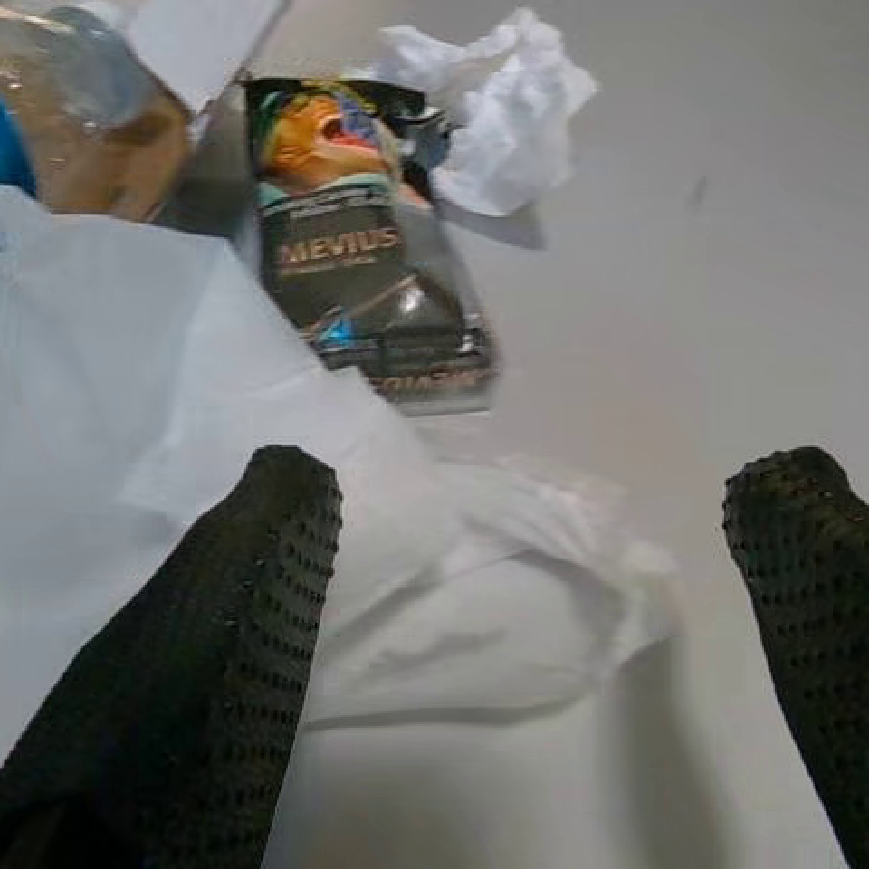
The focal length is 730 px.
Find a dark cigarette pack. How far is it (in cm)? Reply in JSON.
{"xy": [357, 238], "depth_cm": 17.3}
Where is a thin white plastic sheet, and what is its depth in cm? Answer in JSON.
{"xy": [178, 399], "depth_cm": 12.4}
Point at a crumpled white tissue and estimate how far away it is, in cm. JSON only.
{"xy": [496, 111], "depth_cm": 23.1}
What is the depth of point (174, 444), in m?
0.122
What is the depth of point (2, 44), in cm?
17.6
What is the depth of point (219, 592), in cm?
6.5
